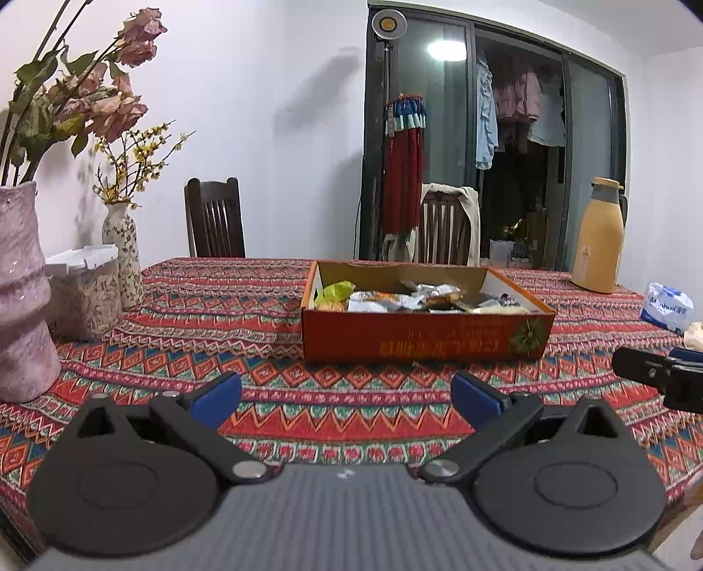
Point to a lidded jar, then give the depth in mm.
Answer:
[83, 294], 358 mm

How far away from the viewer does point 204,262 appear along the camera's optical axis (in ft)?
2.698

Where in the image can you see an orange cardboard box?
(421, 338)

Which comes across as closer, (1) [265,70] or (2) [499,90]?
(1) [265,70]

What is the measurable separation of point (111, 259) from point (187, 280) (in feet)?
0.857

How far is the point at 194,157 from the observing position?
0.940 m

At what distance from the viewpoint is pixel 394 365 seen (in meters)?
0.389

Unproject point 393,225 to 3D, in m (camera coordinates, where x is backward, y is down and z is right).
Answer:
(-1.754, -0.365, 0.248)

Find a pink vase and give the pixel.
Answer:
(22,299)

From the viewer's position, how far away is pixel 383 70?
178.7 centimetres

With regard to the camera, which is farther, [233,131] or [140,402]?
[233,131]

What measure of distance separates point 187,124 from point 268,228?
1.125 metres

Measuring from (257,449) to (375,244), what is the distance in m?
1.878

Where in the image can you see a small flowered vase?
(123, 245)

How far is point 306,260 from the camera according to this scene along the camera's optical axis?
0.865 metres

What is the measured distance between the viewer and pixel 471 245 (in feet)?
5.964

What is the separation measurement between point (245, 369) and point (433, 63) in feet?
7.979

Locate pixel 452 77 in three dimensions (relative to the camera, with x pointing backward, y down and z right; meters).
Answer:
(-1.917, -1.560, 0.762)

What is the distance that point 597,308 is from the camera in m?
0.593

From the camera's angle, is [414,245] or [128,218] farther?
[414,245]

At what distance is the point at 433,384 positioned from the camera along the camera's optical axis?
1.152 feet
